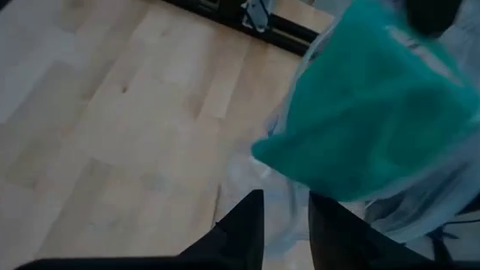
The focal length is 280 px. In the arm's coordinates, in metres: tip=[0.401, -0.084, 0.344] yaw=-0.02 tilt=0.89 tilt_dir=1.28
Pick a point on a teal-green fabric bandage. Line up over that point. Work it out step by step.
Teal-green fabric bandage: pixel (366, 118)
Where the gripper would land: (282, 201)
Offset right in the image ≈ 0.013 m
Offset up in the image ≈ 0.016 m
Image right, in the arm's axes = (cos(yaw), sin(yaw)) = (cos(-0.02), sin(-0.02)) = (1.000, -0.020)
Image up, in the arm's axes = (-sin(yaw), cos(yaw)) = (0.020, 1.000)
Move = offset right * image right + offset up * image up = 0.013 * (1.000, -0.020) + 0.016 * (0.020, 1.000) = (0.013, 0.016) m
New position = tip + move = (0.401, -0.084) + (0.013, 0.016) = (0.414, -0.068) m
Distance to move = sqrt(0.013^2 + 0.016^2) = 0.021 m
Lined up already (within 0.02 m)? 0.021 >= 0.02, so no
